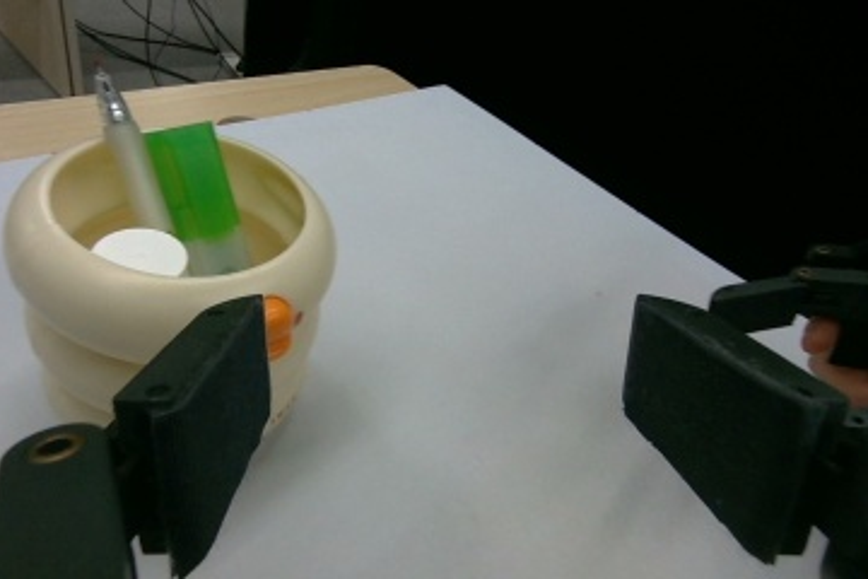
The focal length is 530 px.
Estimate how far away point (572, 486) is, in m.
0.256
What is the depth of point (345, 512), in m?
0.214
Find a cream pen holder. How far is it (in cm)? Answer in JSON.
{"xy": [109, 310], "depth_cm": 14.3}
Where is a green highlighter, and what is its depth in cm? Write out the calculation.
Pixel: (182, 148)
Edges: (168, 209), (230, 190)
Size in pixels = √((230 − 168)² + (209 − 190)²) = 65 px
Real size ≈ 2.3 cm
Depth = focal length × real size ÷ size in pixels = 530 × 2.3 ÷ 65 = 18.8 cm
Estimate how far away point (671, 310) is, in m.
0.088
